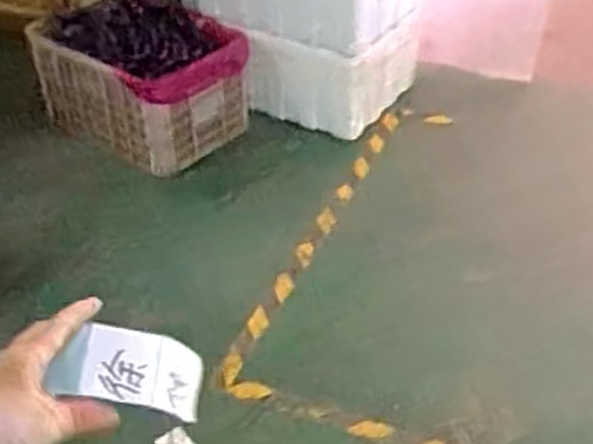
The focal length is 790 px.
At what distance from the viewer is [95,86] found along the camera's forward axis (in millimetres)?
2455

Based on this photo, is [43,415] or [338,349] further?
[338,349]

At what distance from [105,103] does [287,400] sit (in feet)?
3.91

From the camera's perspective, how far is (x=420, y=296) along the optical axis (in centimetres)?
209.9

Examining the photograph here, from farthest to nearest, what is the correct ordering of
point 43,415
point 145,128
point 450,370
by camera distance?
1. point 145,128
2. point 450,370
3. point 43,415

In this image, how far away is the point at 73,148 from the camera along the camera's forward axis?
263.6 cm

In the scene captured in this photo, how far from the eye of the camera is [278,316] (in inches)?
85.12

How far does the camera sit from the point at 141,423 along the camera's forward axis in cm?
172.1

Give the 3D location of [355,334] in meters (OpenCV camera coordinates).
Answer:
(0.159, 0.303, 2.120)

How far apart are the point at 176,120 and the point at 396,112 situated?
2.551ft

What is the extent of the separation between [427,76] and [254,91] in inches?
23.78

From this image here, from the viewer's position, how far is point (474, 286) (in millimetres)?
2065

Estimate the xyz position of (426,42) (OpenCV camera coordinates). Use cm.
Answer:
(42.7, -59.3, 259.0)

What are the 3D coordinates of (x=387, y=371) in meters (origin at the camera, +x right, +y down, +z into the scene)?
(0.242, 0.397, 2.082)

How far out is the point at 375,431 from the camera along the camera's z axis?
1.71 meters

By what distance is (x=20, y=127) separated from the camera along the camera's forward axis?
275.2 centimetres

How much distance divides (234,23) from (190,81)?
24.4cm

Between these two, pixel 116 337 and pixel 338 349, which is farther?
pixel 338 349

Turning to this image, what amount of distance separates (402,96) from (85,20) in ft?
3.70

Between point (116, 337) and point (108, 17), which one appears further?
point (108, 17)

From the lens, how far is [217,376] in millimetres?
1797

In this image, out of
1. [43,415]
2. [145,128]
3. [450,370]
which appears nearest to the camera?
[43,415]

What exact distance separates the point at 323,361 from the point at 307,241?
1.099 feet
